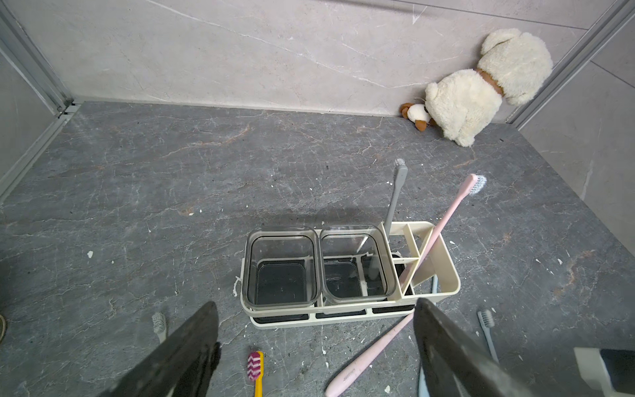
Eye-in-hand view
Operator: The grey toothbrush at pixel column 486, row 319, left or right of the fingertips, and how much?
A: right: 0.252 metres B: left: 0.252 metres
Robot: A: right: 0.252 metres
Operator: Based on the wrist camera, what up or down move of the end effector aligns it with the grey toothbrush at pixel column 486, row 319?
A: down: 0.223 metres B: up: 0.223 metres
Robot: A: down: 0.223 metres
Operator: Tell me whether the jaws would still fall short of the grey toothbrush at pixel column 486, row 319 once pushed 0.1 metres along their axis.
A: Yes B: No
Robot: A: Yes
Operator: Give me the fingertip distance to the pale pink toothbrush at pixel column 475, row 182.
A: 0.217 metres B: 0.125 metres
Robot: A: 0.217 metres
